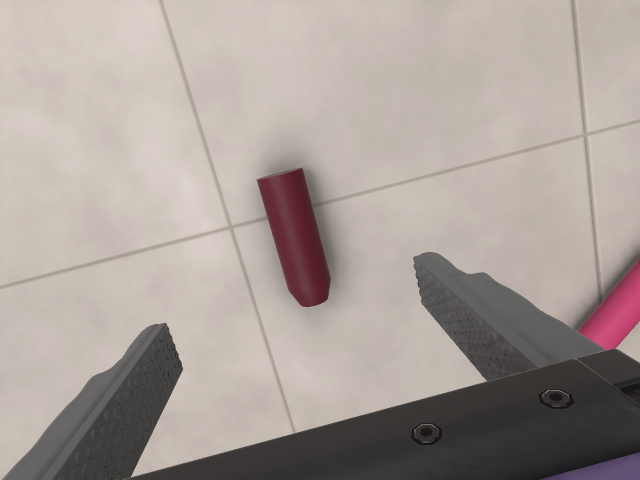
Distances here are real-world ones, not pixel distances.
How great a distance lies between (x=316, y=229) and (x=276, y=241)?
0.104 ft

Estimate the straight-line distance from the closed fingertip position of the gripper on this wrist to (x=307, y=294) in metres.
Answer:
0.132

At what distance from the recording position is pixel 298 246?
304mm

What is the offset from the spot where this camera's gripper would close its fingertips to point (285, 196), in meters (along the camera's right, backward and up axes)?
(-0.014, -0.112, 0.064)

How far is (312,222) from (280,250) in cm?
3.2

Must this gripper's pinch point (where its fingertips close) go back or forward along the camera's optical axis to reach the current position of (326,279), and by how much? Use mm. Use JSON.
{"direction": "forward", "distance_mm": 136}

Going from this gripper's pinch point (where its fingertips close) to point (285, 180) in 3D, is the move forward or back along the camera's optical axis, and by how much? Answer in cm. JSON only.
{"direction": "forward", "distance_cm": 11.0}

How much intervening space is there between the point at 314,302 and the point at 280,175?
101 millimetres

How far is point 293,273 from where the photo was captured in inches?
12.24

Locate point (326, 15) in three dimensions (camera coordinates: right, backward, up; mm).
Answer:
(5, -303, 166)

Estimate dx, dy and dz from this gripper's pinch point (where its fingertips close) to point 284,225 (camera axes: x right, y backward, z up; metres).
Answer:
(-0.016, -0.118, 0.043)

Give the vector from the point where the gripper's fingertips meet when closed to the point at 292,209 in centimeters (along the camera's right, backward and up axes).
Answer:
(-1.0, -11.5, 5.5)

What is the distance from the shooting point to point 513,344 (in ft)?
0.325

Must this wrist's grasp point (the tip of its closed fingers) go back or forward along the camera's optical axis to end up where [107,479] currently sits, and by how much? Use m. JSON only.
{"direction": "back", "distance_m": 0.070}

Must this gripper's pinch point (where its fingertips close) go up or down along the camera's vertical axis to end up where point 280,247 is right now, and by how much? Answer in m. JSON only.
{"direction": "up", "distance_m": 0.027}

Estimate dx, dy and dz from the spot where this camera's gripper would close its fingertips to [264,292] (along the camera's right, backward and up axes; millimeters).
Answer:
(-37, -165, -12)

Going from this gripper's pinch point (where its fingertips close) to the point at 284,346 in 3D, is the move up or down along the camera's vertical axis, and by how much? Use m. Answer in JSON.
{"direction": "down", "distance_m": 0.061}

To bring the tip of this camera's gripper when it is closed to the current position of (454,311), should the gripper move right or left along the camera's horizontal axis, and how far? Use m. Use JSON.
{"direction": "right", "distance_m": 0.055}

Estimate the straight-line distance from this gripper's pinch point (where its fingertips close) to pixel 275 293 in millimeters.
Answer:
169

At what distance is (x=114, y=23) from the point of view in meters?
0.295
